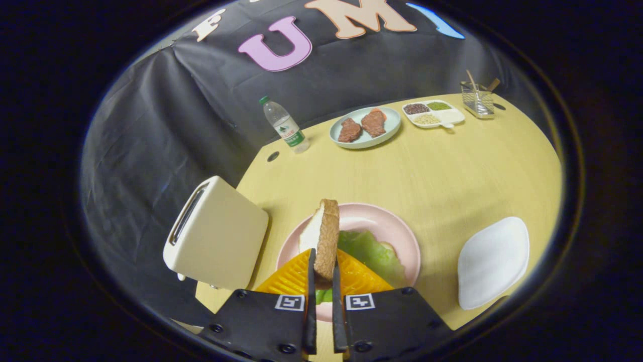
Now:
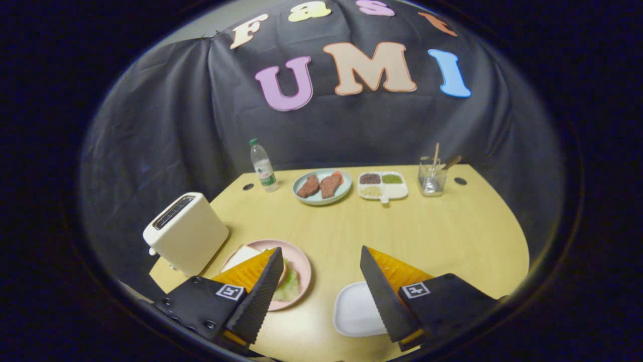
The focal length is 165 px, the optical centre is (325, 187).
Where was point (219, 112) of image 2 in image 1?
[212, 95]
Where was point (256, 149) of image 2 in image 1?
[271, 107]
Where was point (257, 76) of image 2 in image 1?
[241, 49]
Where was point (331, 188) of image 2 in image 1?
[377, 125]
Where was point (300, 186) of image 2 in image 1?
[338, 133]
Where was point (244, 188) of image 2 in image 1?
[269, 159]
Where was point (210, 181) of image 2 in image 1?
[227, 165]
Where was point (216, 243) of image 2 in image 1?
[257, 230]
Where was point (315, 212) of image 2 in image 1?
[372, 155]
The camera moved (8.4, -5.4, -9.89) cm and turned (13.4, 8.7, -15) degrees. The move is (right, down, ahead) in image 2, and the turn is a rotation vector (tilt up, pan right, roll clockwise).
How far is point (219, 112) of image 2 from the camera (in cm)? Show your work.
In image 1: (212, 95)
Lens distortion: too large to triangulate
Depth by eye ≈ 67.9 cm
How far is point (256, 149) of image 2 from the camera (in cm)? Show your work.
In image 1: (271, 107)
Lens distortion: too large to triangulate
Depth by eye ≈ 51.7 cm
